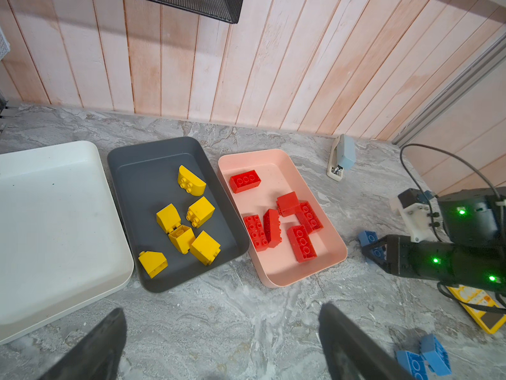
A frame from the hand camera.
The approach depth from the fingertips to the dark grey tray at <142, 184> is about 13in.
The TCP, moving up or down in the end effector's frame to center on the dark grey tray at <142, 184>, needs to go 3in down.
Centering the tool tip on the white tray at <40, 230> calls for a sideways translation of 11in left.
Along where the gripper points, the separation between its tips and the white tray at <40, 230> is 9in.
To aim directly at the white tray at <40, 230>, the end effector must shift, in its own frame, down.
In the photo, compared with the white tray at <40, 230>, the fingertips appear lower.
